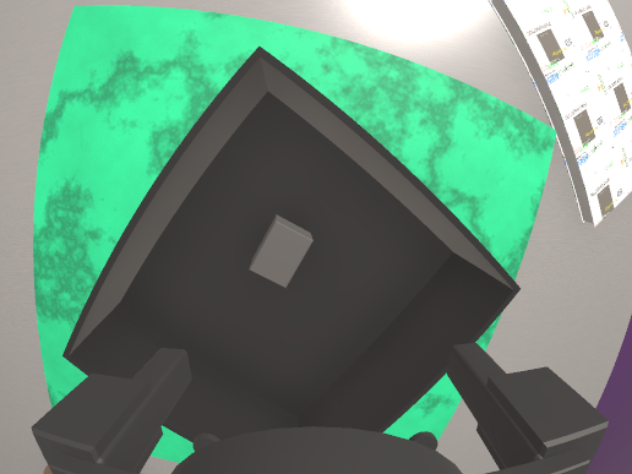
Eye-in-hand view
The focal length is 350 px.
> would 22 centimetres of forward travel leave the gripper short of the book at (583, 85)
no
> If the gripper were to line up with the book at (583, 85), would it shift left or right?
right
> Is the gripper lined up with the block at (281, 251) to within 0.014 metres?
no
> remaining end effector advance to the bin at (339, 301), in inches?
4.6 inches
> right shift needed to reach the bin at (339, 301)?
yes
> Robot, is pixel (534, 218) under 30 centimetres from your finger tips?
yes
